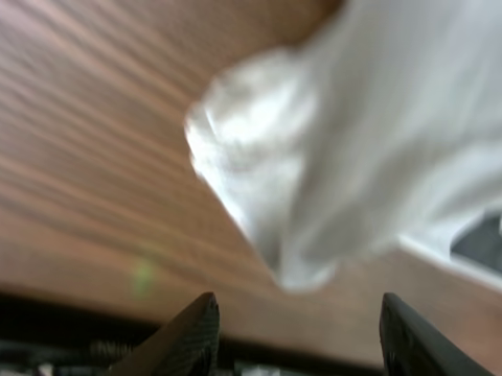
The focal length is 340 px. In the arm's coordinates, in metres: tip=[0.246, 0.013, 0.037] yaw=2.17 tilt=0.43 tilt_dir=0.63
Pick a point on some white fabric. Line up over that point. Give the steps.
White fabric: pixel (446, 113)
Where the gripper would land: (298, 172)
Error right in the image ≈ 0.046 m
Error up in the image ≈ 0.029 m
Image right, in the arm's axes = (cos(yaw), sin(yaw)) = (cos(2.17), sin(2.17)) = (-0.564, 0.826)
Image up, in the arm's axes = (-sin(yaw), cos(yaw)) = (-0.826, -0.564)
Move = error right × image right + error up × image up = 0.046 × (-0.564, 0.826) + 0.029 × (-0.826, -0.564) = (-0.050, 0.022) m
New position = tip + move = (0.246, 0.013) + (-0.050, 0.022) = (0.196, 0.035) m
Distance to move = √((-0.050)² + 0.022²) = 0.055 m
Lined up to begin with (within 0.02 m)? 0.055 ≥ 0.02, so no
